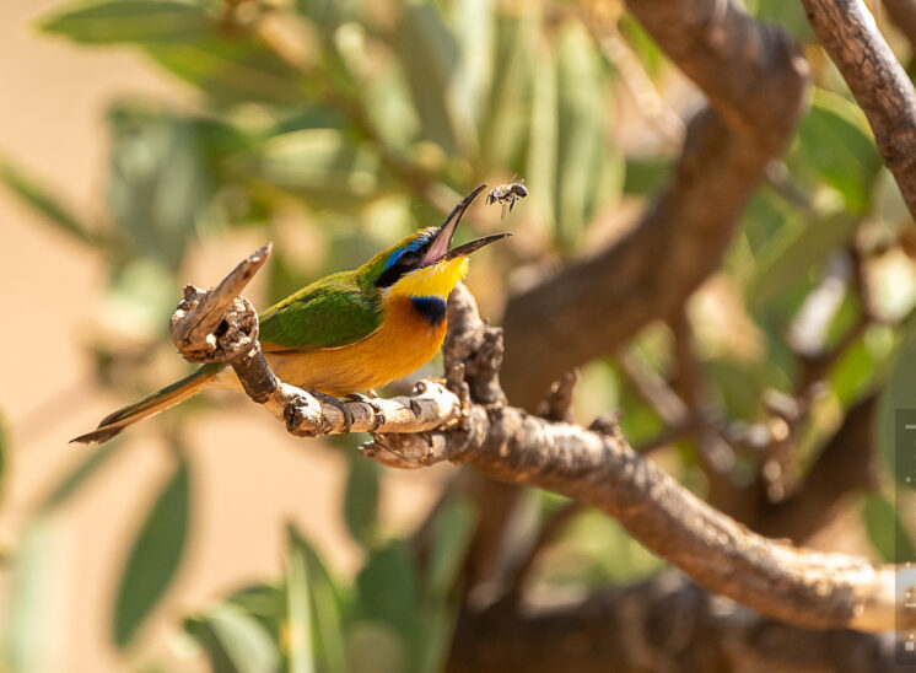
I need the width of the little bee-eater bird at (345,324). (Unit: millimeters) Format: JSON
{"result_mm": 38}
length the little bee-eater bird at (345,324) please
(Unit: millimeters) Format: JSON
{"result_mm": 148}
Please tell me the depth of the little bee-eater bird at (345,324) as seen from the camera. (Unit: millimeters) Format: JSON
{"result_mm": 534}
